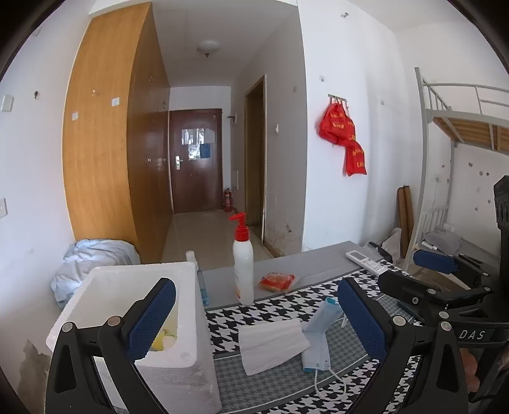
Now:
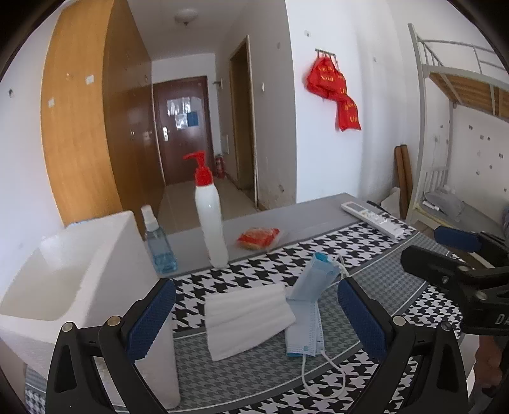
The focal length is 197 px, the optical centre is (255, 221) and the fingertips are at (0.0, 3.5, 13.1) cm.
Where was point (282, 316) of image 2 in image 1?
[300, 343]
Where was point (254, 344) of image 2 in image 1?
[279, 363]
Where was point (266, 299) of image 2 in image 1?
[287, 330]
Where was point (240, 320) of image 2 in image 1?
[267, 345]
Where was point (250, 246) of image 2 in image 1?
[271, 289]
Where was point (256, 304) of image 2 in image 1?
[279, 334]
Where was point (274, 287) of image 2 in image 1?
[292, 321]
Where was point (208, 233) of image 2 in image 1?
[242, 279]
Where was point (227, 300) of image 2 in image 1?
[256, 330]
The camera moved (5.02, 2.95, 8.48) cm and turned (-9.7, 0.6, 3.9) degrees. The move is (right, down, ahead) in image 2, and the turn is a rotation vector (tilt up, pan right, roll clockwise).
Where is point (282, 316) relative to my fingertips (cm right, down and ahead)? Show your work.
Same point in image 1: (300, 343)
Lens distortion: too large to triangulate
Depth ≈ 23.0 cm
Right of the camera ≈ 3.5 cm
Down from the camera ≈ 12.2 cm
Offset = (right, down, depth) - fingertips = (3.5, 12.2, 23.0) - (0.0, 3.5, 13.1) = (3.5, 8.7, 9.9) cm
Would closing now pinch that exact spot? no
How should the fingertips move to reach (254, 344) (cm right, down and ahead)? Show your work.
Same point in image 1: (279, 363)
Lens distortion: too large to triangulate
Depth ≈ 20.5 cm
Right of the camera ≈ -0.1 cm
Down from the camera ≈ 14.9 cm
Offset = (right, down, depth) - fingertips = (-0.1, 14.9, 20.5) - (0.0, 3.5, 13.1) = (-0.1, 11.4, 7.4) cm
Would closing now pinch that exact spot? no
